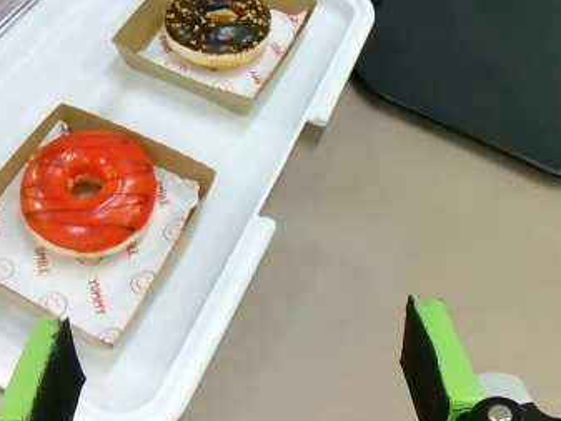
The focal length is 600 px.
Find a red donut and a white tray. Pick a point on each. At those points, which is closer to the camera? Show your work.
Red donut: pixel (90, 187), depth ≈ 40.0 cm
White tray: pixel (57, 57), depth ≈ 50.5 cm
Compare the depths: 40.0 < 50.5
Answer: red donut
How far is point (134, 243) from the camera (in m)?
0.406
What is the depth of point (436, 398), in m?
0.108
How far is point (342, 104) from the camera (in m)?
0.507
